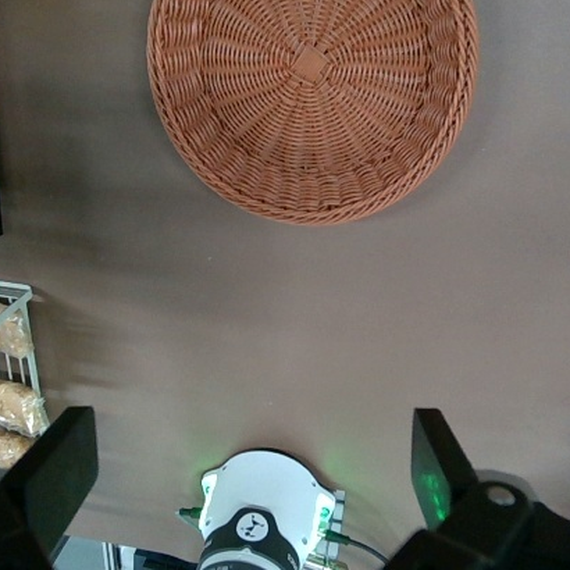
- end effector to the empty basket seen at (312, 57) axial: 14.8 inches.
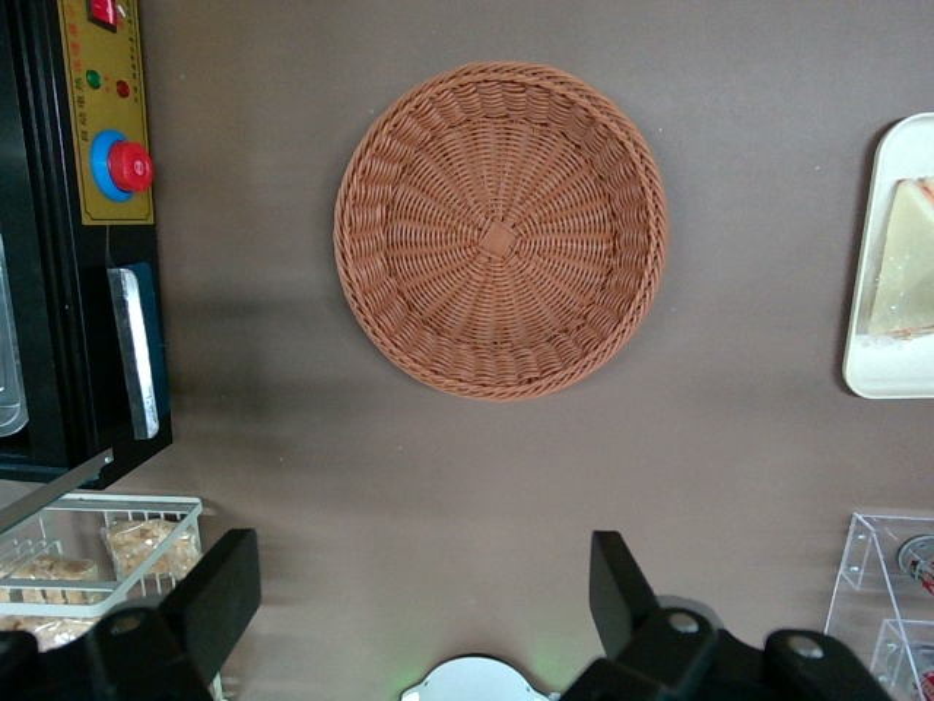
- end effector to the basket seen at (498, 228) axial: 15.6 inches.
